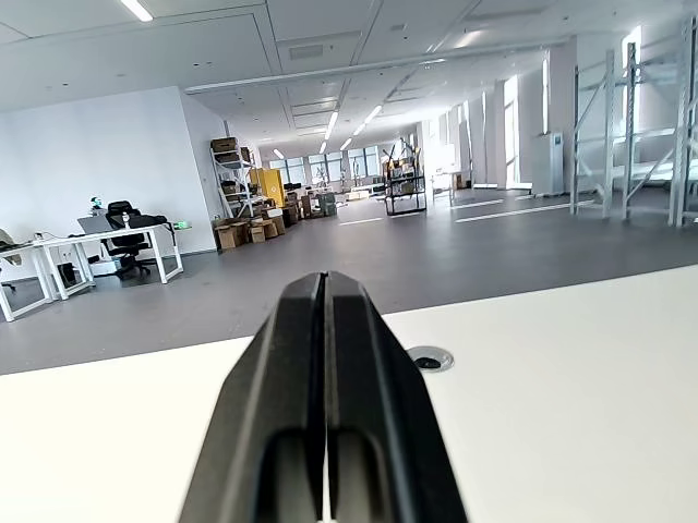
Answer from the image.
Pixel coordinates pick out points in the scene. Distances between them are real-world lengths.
The segment joining point 64,474 and point 680,351 has a length of 657 millimetres.
Point 658,430 appears at a camera distance of 265 millimetres.
In the comparison between point 64,474 and point 681,315, the closer to the camera is point 64,474.
Point 577,344 lies at a distance from point 658,430 of about 155 millimetres.
